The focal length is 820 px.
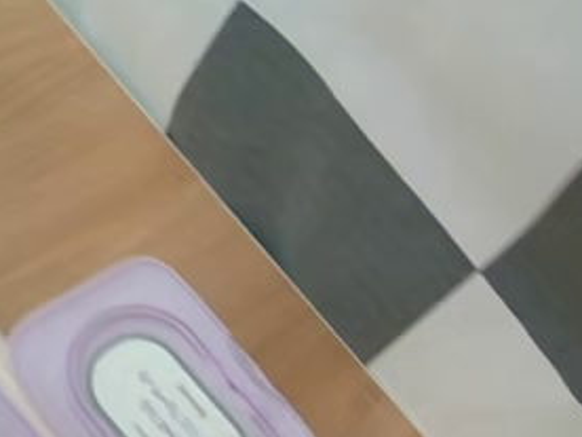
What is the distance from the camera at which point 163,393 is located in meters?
0.260

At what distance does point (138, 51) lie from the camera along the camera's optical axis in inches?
16.08

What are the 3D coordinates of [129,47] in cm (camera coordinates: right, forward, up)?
(-7.8, 41.2, 8.3)

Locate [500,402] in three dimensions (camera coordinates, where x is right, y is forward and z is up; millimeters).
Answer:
(90, 342, -79)

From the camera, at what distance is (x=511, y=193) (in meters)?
0.297

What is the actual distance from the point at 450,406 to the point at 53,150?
211 millimetres

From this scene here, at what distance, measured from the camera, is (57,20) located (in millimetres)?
412

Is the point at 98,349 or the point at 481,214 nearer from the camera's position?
the point at 98,349

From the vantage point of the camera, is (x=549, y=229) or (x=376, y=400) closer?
(x=549, y=229)

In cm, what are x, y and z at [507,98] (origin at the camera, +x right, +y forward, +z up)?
(7.4, 27.7, 4.1)

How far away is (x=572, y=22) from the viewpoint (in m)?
0.240

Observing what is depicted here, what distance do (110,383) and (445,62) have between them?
15.9cm

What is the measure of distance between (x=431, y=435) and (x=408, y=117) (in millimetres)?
150

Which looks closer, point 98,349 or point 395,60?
point 98,349

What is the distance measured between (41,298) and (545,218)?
0.199 m

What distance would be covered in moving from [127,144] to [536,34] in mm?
206

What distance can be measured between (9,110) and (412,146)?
0.592 ft

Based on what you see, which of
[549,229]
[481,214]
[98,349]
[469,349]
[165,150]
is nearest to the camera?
[98,349]

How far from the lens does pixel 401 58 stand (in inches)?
12.22

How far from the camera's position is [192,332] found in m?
0.274

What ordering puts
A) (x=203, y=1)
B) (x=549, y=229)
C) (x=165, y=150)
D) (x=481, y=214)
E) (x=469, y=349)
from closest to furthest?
(x=549, y=229), (x=481, y=214), (x=469, y=349), (x=203, y=1), (x=165, y=150)

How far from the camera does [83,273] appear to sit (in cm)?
34.6

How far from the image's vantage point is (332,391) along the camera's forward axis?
365 millimetres
